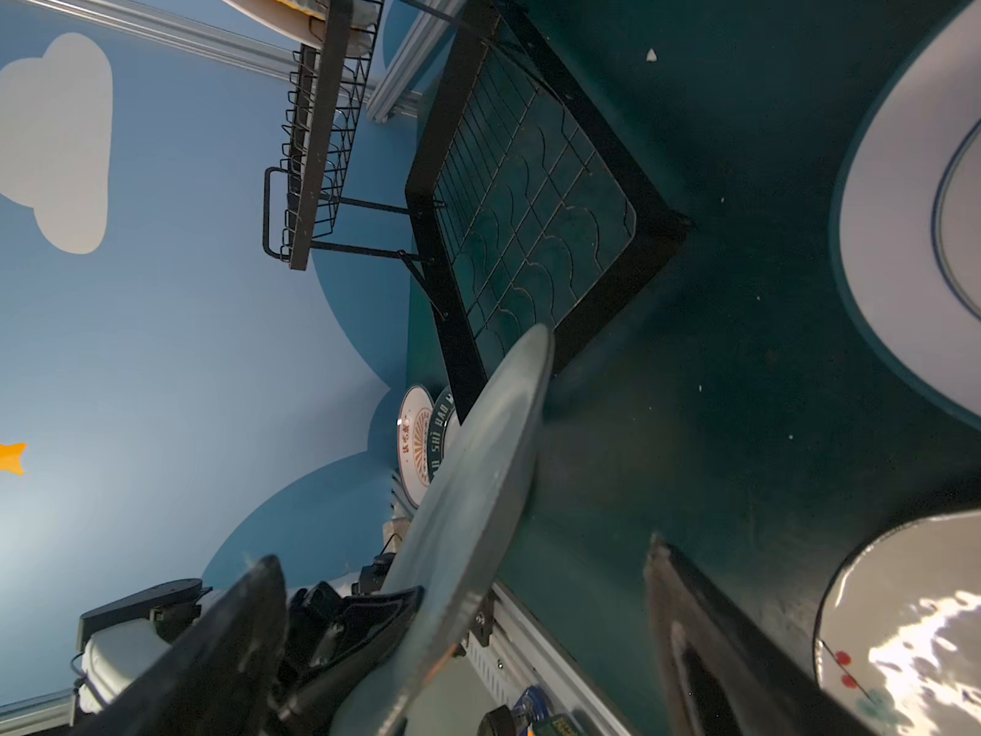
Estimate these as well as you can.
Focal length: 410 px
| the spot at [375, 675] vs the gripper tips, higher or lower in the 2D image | Lower. |
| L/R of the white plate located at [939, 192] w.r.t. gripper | Right. |
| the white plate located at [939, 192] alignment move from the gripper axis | Right by 22.8 cm and up by 5.6 cm. |
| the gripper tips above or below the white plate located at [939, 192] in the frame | Below. |
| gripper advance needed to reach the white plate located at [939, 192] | 13.5 cm. |
